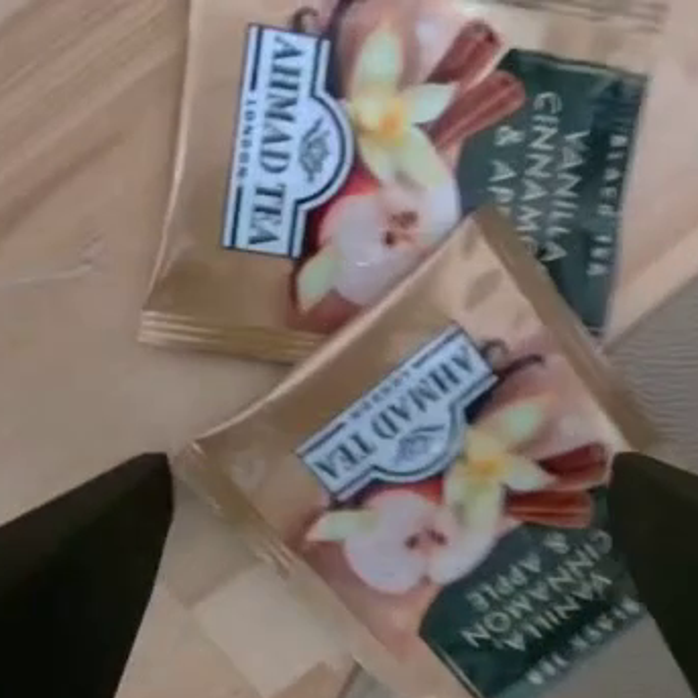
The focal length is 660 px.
EE-frame delta to the brown vanilla-cinnamon packet @ (385, 112): 0.1 inches left / 2.3 inches up / 0.4 inches forward
